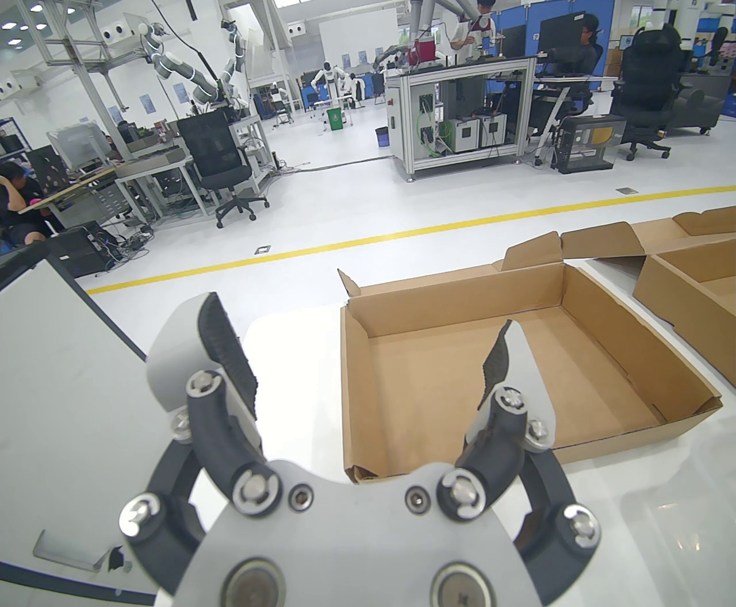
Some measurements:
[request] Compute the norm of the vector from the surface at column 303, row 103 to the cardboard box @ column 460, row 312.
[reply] ~7.43 m
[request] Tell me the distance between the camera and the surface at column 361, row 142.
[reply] ~4.36 m
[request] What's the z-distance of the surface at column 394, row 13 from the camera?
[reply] ~4.67 m
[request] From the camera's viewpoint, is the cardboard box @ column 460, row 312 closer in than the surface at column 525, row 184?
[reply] yes
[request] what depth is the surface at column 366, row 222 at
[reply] ~2.35 m
